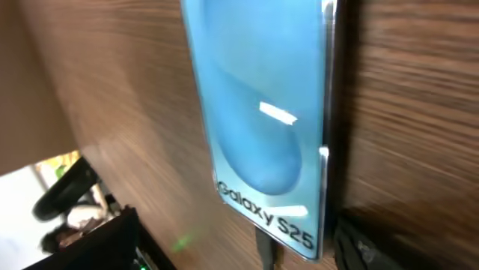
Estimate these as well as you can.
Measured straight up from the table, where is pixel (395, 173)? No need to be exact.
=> Its height is 0 cm.
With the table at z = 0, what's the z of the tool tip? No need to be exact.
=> I'd estimate 3 cm.
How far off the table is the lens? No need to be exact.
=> The camera is at 7 cm.
